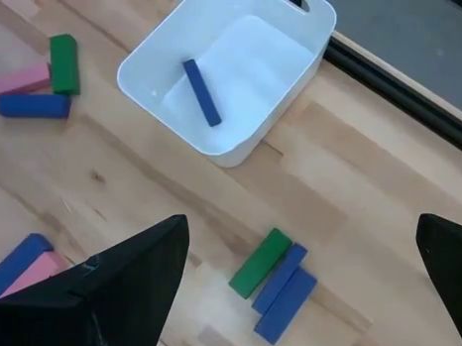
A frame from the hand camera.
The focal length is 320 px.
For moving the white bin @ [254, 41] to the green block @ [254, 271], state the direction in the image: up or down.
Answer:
Down.
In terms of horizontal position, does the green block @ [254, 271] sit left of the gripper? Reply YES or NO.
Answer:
YES.
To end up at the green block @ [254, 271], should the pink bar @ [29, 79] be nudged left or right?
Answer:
Right.
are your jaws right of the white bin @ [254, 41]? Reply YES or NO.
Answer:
YES.
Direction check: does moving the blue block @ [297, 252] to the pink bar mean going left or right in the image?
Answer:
Left.
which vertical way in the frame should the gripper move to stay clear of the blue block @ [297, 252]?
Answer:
Up.
